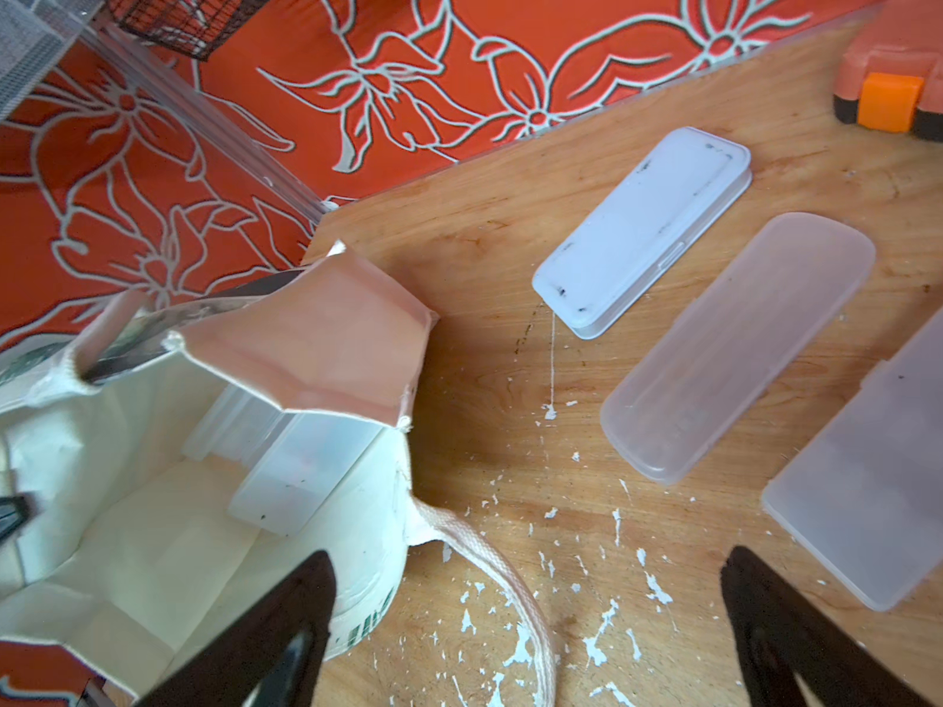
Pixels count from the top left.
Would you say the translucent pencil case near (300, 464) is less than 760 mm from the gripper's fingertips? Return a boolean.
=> true
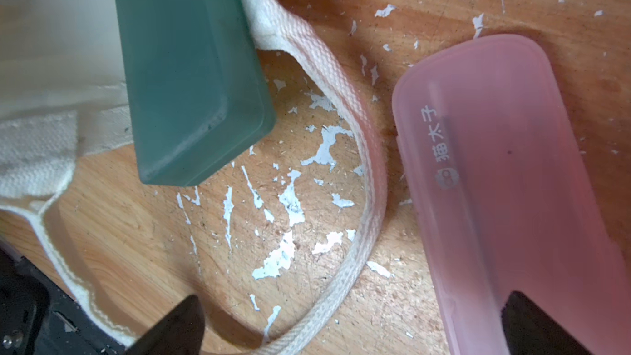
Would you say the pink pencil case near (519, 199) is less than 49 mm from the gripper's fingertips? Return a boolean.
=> false
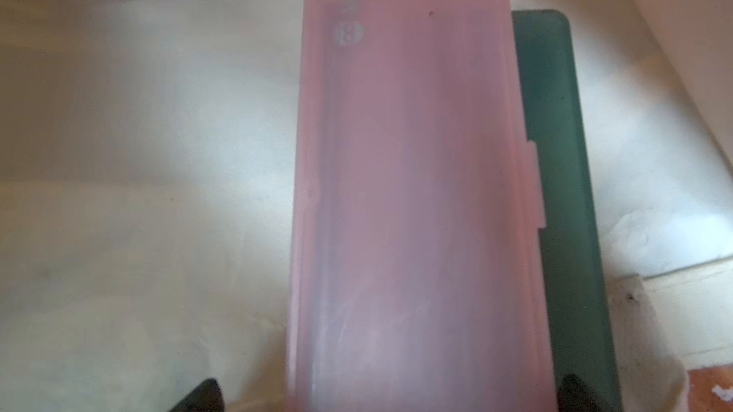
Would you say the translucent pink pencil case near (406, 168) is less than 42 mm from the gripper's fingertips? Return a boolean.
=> false
